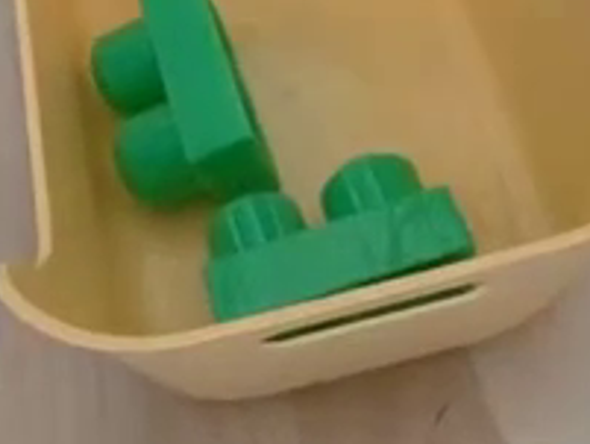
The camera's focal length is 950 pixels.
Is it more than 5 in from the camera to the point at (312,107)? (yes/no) Yes.
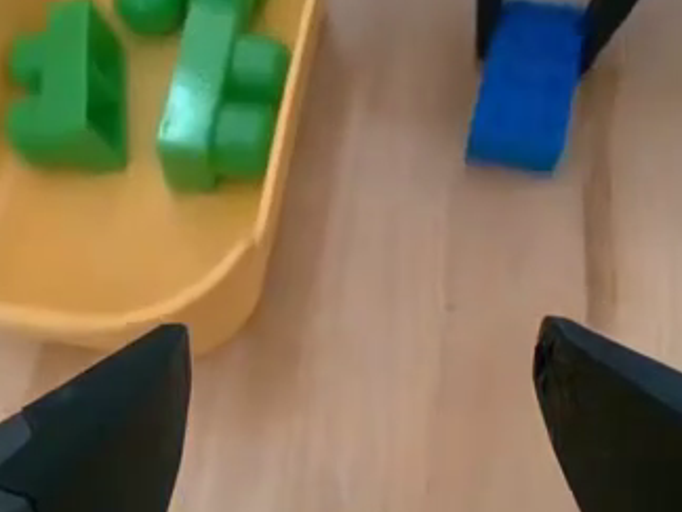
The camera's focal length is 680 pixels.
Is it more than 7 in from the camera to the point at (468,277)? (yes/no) Yes.
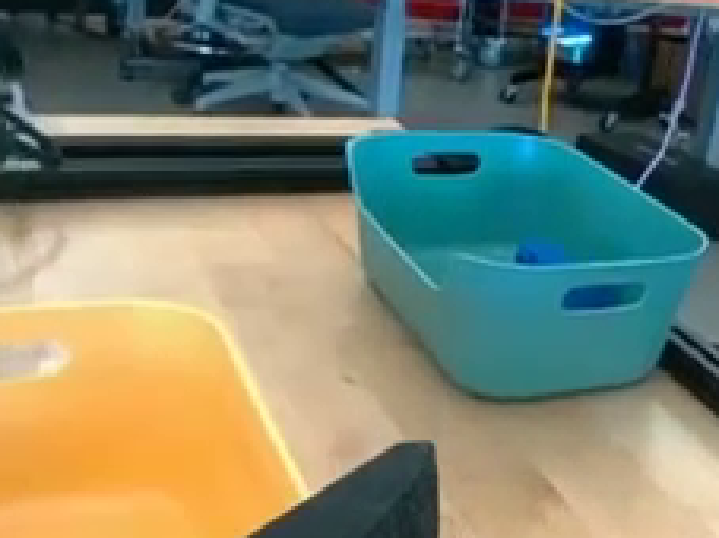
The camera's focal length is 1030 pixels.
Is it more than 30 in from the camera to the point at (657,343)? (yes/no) No.
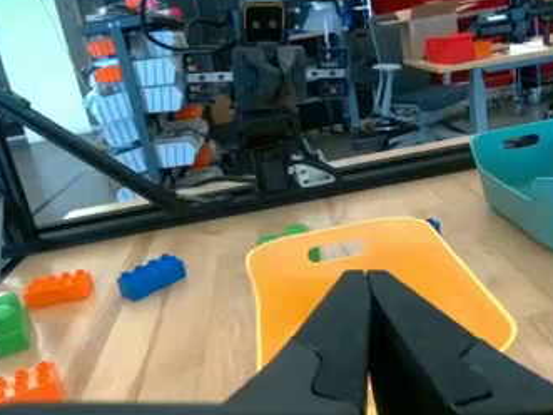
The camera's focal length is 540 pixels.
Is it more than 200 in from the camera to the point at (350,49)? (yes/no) No.
